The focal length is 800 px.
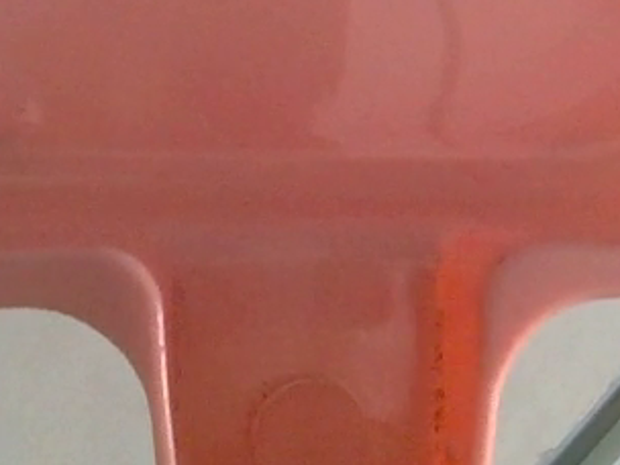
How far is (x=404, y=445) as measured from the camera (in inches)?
2.44

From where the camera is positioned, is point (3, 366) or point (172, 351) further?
point (3, 366)

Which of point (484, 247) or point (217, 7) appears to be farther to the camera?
point (217, 7)

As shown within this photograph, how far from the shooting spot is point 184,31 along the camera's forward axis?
0.085 metres

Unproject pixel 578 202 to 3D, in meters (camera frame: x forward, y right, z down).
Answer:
(0.077, 0.026, -0.003)

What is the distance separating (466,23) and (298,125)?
22 mm

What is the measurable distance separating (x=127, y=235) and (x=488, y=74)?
4.8 cm

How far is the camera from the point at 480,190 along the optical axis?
0.259ft

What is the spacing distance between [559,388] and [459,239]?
0.187 meters

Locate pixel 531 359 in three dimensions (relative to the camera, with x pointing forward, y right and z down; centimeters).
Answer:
(22.4, 6.2, 3.5)

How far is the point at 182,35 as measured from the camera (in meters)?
0.085

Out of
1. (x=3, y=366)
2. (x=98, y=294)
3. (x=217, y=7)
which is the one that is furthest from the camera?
(x=3, y=366)

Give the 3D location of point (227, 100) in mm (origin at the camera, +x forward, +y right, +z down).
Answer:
(86, -9, -14)

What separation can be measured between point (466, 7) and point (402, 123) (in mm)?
15

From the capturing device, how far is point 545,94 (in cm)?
9.0

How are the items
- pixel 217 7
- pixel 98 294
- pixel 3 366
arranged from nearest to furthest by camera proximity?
pixel 98 294
pixel 217 7
pixel 3 366

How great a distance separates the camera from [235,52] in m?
0.086

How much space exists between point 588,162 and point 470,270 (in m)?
0.035

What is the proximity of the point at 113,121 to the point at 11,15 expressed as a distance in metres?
0.015

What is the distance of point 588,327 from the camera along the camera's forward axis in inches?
8.82

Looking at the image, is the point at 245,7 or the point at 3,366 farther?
the point at 3,366

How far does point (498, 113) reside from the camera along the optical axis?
0.090 m

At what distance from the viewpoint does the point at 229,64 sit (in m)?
0.086
